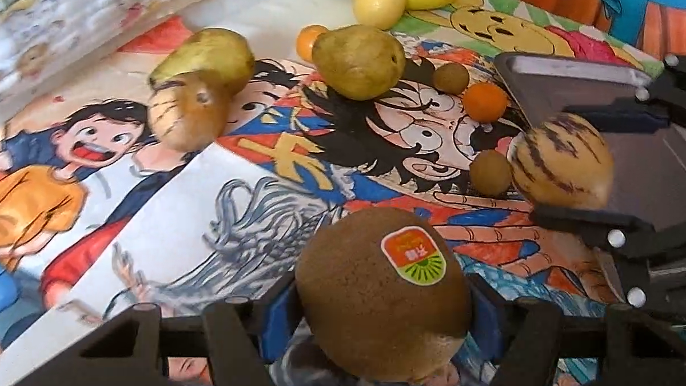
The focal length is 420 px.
- I'd like to know which is nearer the camera: the brown kiwi at pixel (377,325) or the yellow fruit at pixel (379,2).
- the brown kiwi
- Planning a pinch grasp on the brown kiwi at pixel (377,325): how wide is it?
- 5.0 cm
- Does the small orange fruit at pixel (485,100) fit in 1 cm of space side to side? Reply YES or NO.
- NO
